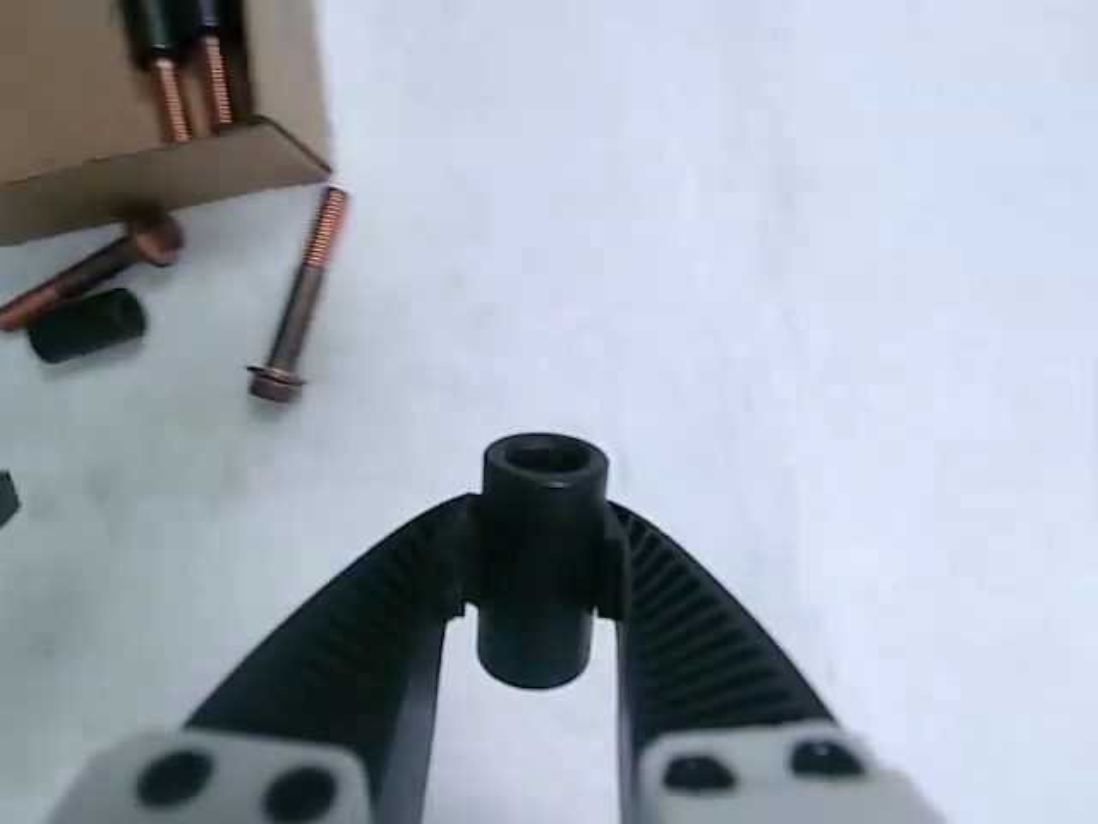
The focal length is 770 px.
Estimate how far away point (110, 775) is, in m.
0.07
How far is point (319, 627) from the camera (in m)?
0.10
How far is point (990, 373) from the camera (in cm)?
25.3
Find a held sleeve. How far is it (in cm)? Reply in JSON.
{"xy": [544, 490], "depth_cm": 12.4}
